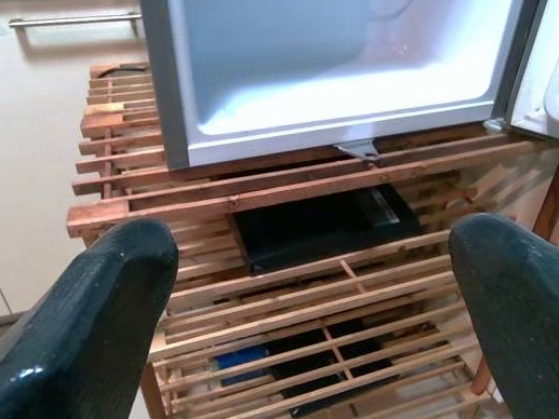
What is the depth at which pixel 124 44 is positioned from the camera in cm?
75.2

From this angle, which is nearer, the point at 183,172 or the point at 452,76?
the point at 183,172

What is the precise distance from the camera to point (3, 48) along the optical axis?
702mm

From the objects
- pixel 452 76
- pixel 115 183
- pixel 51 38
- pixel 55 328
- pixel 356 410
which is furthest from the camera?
pixel 356 410

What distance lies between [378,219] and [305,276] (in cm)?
12.9

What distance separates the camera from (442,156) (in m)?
0.466

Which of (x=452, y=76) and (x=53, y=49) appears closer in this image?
(x=452, y=76)

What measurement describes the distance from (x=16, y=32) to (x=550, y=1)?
744mm

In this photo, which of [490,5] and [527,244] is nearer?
[527,244]

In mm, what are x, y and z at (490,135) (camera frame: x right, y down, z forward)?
(240, -84, 498)

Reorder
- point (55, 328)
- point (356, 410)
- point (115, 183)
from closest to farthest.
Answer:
point (55, 328) → point (115, 183) → point (356, 410)

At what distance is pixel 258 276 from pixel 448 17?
409mm

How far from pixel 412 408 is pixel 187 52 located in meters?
0.793

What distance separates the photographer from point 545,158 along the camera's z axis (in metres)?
0.579

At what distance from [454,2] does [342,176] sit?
28.8 centimetres

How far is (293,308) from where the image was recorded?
55.0cm

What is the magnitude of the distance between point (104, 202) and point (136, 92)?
30.7 centimetres

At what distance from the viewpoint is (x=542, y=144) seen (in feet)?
1.606

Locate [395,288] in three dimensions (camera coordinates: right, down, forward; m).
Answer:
(0.143, 0.099, 0.548)

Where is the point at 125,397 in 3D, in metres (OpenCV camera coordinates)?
(-0.027, 0.033, 0.078)

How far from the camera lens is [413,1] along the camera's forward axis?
596 mm

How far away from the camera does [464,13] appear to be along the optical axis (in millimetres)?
520

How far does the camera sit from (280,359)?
68.9 cm
